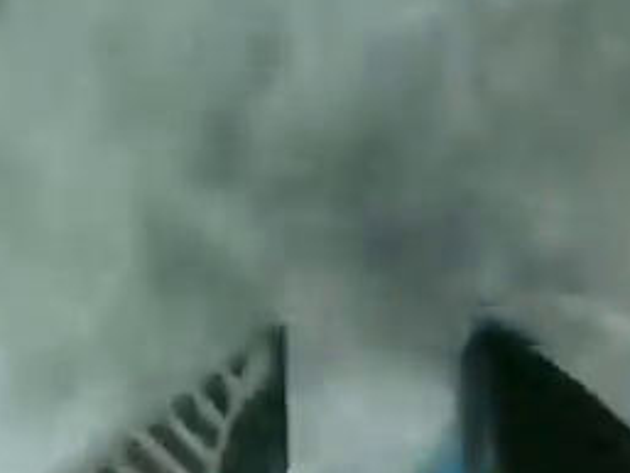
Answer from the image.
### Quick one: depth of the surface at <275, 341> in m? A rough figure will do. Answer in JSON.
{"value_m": 0.11}

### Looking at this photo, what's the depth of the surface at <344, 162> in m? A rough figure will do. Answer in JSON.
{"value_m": 0.10}

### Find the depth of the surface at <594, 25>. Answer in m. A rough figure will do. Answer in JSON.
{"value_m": 0.10}

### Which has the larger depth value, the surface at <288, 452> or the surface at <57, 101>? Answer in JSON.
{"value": "surface at <288, 452>"}

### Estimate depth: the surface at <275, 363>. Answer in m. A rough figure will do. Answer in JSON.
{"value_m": 0.11}

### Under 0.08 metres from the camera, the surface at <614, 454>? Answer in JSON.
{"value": false}

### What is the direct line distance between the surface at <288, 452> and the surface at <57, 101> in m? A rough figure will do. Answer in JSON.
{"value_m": 0.05}

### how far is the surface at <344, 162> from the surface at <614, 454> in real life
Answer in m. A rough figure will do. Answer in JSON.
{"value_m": 0.04}

